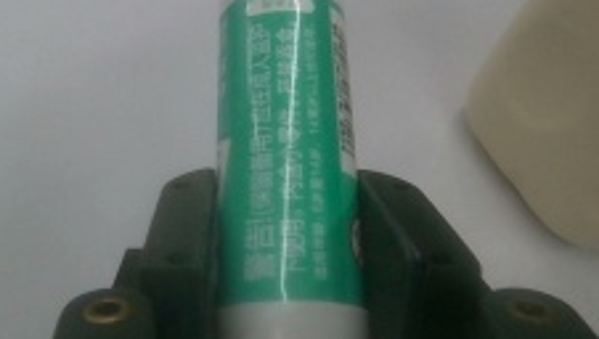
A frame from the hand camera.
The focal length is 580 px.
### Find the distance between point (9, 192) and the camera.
7.3 inches

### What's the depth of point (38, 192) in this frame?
7.4 inches

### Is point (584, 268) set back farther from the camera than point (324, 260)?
yes

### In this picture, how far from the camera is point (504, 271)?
8.4 inches

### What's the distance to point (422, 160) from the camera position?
9.2 inches

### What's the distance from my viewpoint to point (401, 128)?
9.4 inches

